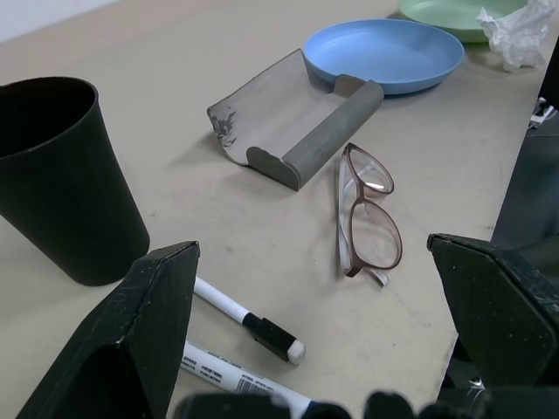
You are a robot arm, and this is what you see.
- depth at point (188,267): 0.094 m
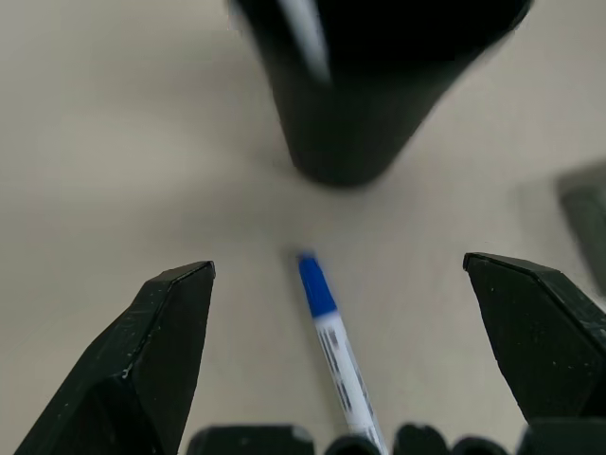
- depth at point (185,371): 0.078 m
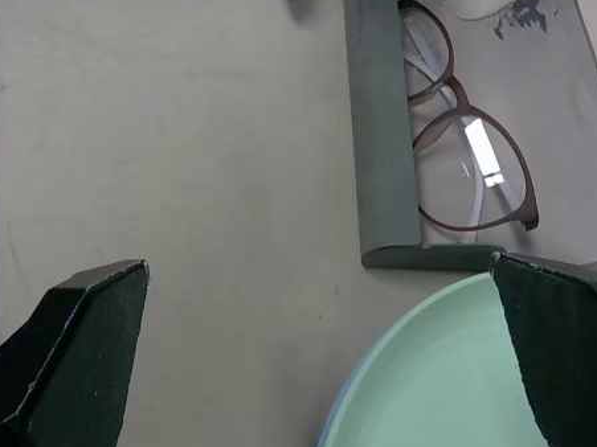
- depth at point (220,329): 0.186 m
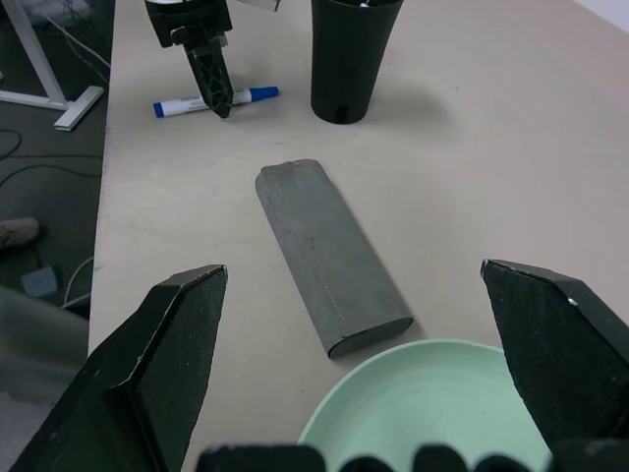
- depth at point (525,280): 0.084 m
